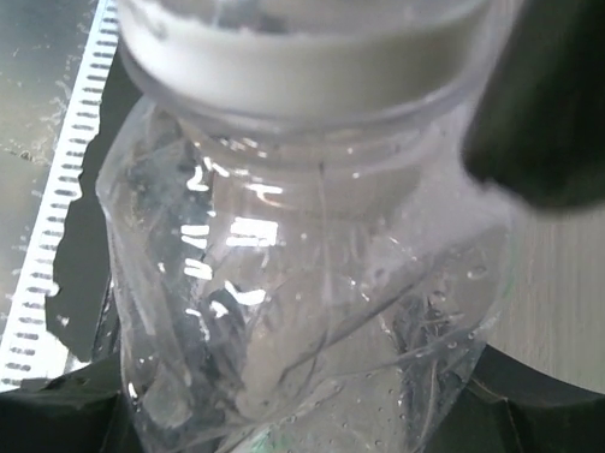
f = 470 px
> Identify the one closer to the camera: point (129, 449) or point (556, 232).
point (129, 449)
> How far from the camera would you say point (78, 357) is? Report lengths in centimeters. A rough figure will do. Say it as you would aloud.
thirty-four centimetres
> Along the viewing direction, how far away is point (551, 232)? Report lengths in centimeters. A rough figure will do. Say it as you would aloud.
thirty-five centimetres
